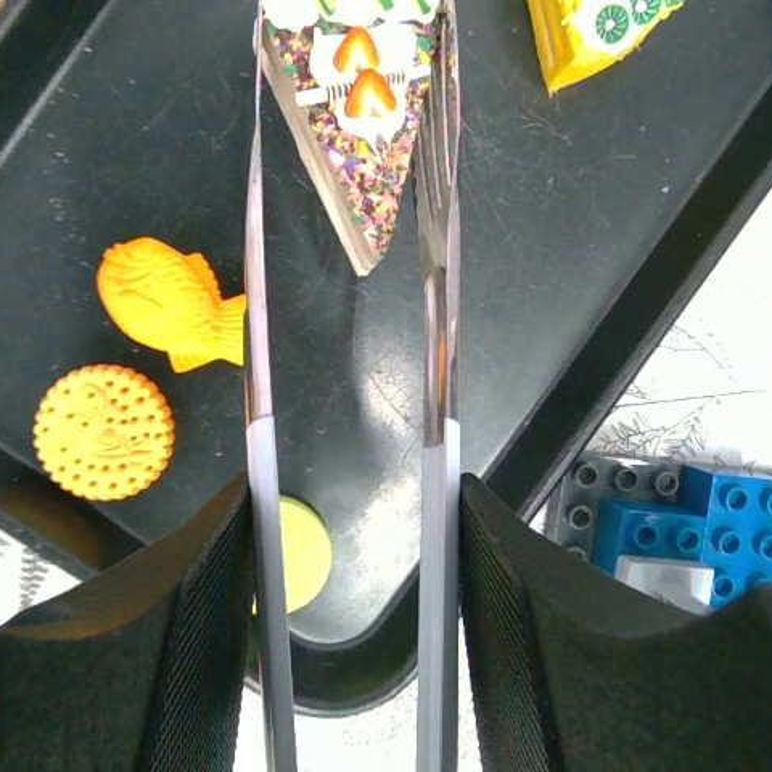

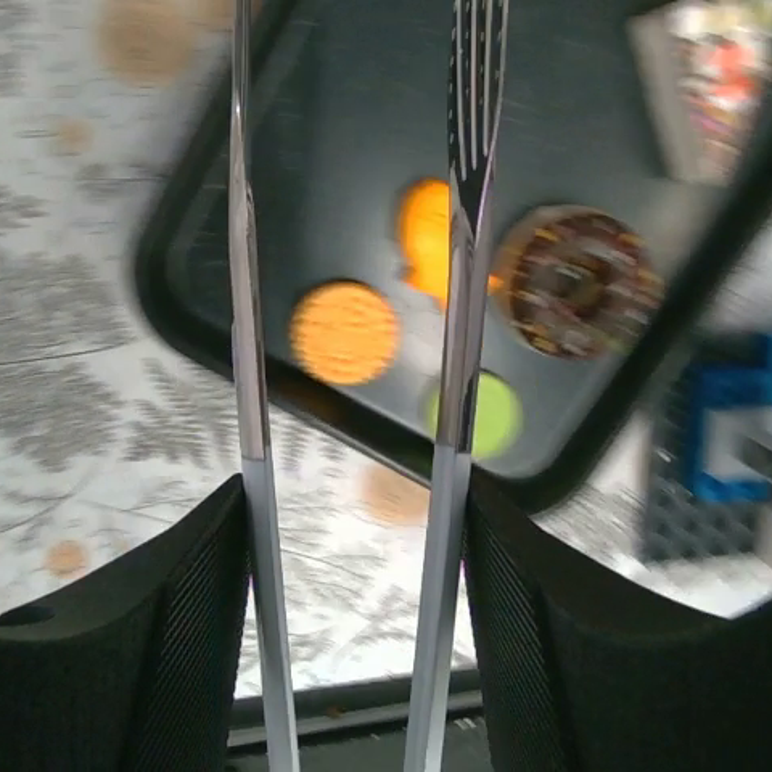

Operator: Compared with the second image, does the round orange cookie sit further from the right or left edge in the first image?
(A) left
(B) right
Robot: (B) right
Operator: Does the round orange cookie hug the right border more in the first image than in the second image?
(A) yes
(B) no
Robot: (B) no
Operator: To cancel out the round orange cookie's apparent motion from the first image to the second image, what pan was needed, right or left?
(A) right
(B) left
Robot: (A) right
